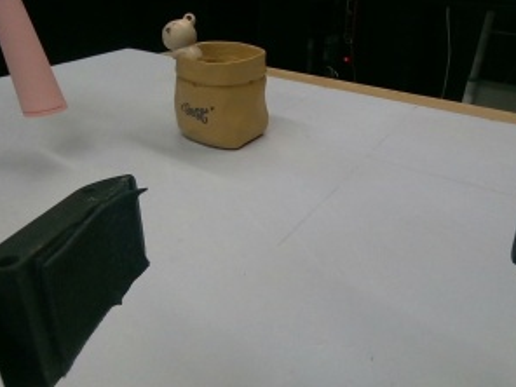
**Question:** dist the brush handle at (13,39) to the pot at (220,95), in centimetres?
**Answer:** 15.0

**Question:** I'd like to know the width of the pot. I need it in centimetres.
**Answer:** 7.6

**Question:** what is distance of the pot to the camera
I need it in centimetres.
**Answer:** 30.4

